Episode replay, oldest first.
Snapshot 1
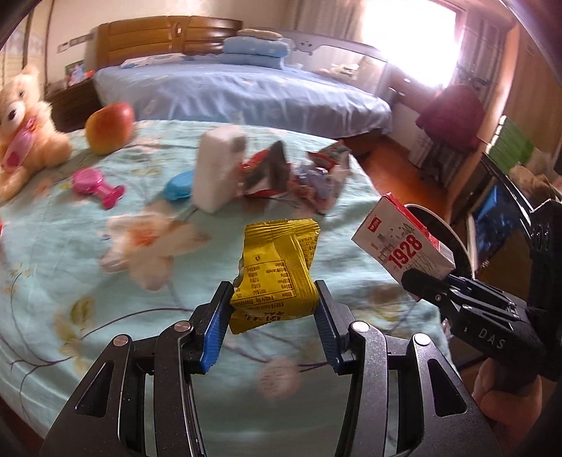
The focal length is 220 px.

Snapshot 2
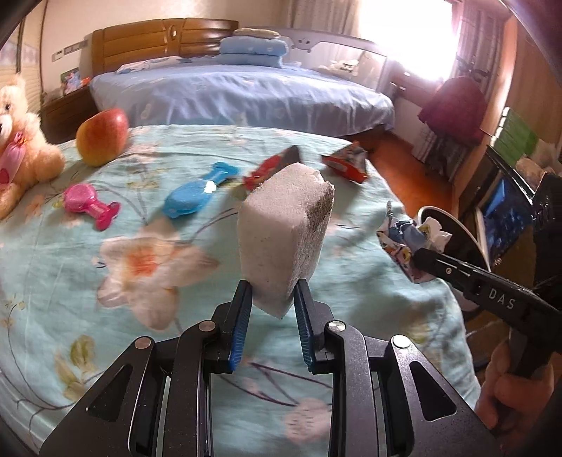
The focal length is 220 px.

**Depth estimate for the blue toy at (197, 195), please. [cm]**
19.8cm

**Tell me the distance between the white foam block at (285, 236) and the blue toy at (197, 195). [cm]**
14.3cm

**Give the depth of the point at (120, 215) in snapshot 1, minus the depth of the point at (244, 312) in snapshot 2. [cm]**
10.0cm

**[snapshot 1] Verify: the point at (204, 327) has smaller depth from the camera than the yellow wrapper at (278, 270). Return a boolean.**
true

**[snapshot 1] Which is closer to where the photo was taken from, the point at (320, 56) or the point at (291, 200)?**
the point at (291, 200)

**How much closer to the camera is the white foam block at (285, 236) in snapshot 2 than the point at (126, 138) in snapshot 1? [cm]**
19.0cm

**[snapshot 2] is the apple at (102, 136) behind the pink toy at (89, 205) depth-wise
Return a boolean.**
true

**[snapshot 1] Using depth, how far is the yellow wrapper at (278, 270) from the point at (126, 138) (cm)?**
33.5cm

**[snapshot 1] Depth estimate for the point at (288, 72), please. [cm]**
134.1cm

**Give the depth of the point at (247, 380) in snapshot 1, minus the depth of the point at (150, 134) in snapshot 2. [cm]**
-19.0cm

